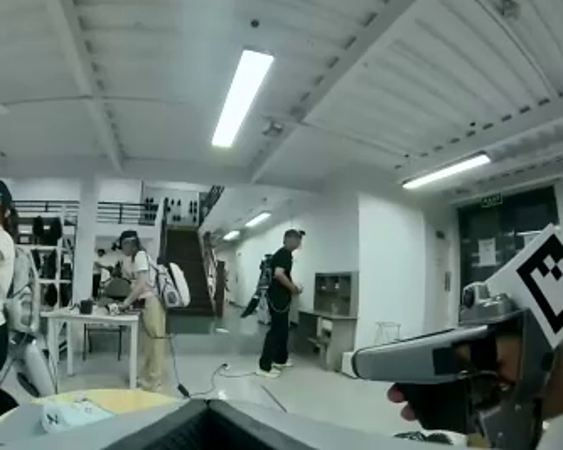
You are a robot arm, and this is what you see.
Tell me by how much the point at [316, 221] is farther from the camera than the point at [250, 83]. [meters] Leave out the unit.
2.77
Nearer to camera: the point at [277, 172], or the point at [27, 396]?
point at [27, 396]
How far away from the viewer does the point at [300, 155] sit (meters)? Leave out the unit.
3.78
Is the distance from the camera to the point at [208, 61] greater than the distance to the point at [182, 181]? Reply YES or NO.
NO.
